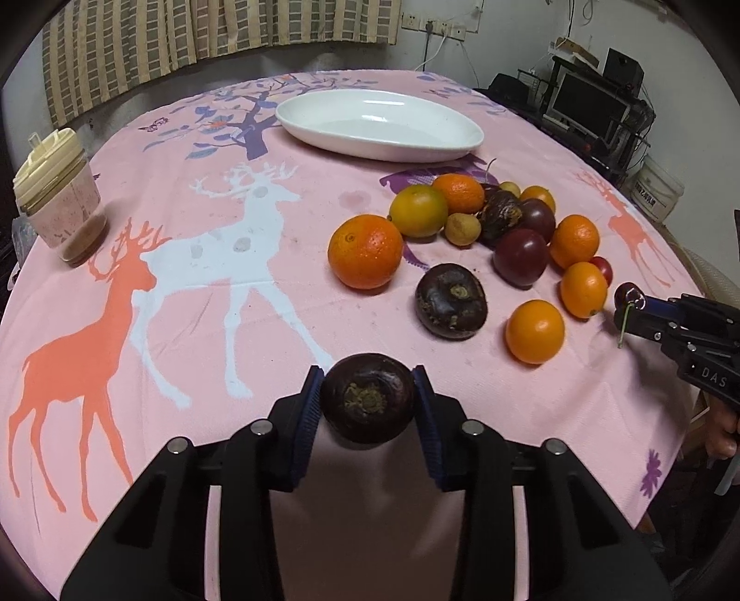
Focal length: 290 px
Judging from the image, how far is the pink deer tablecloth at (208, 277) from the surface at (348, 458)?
Roughly 13.6 centimeters
